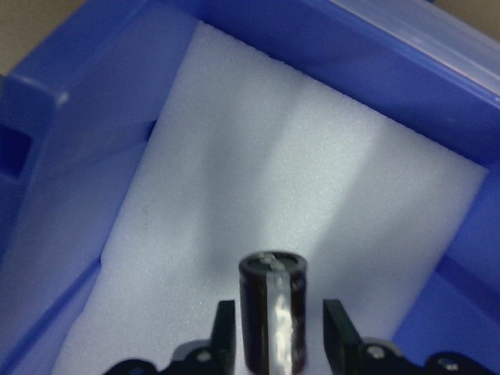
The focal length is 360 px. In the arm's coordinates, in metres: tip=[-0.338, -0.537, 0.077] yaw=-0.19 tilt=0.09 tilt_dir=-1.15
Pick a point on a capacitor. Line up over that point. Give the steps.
Capacitor: at (273, 308)
Going straight down, the gripper lands at: (279, 320)
Offset right in the picture ~ -0.004 m
Offset up in the picture ~ 0.008 m
Picture right, in the arm's axes = (cos(yaw), sin(yaw)) = (cos(-0.19), sin(-0.19)) = (0.982, -0.189)
Picture up, in the arm's axes = (-sin(yaw), cos(yaw)) = (0.189, 0.982)
Move = offset right * picture right + offset up * picture up = -0.004 * (0.982, -0.189) + 0.008 * (0.189, 0.982) = (-0.002, 0.009) m
Goal = tip + move = (-0.338, -0.537) + (-0.002, 0.009) = (-0.340, -0.528) m
Distance to move = sqrt((-0.002)**2 + 0.009**2) = 0.009 m
Already lined up (within 0.02 m)? 0.009 < 0.02, so yes
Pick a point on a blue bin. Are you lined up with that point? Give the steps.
Blue bin: at (79, 117)
Going straight down, the gripper lands at: (279, 320)
Offset right in the picture ~ -0.065 m
Offset up in the picture ~ 0.089 m
Picture right, in the arm's axes = (cos(yaw), sin(yaw)) = (cos(-0.19), sin(-0.19)) = (0.982, -0.189)
Picture up, in the arm's axes = (-sin(yaw), cos(yaw)) = (0.189, 0.982)
Move = offset right * picture right + offset up * picture up = -0.065 * (0.982, -0.189) + 0.089 * (0.189, 0.982) = (-0.047, 0.100) m
Goal = tip + move = (-0.338, -0.537) + (-0.047, 0.100) = (-0.385, -0.437) m
Distance to move = sqrt((-0.047)**2 + 0.100**2) = 0.110 m
Lined up (within 0.02 m)? 0.110 >= 0.02, so no
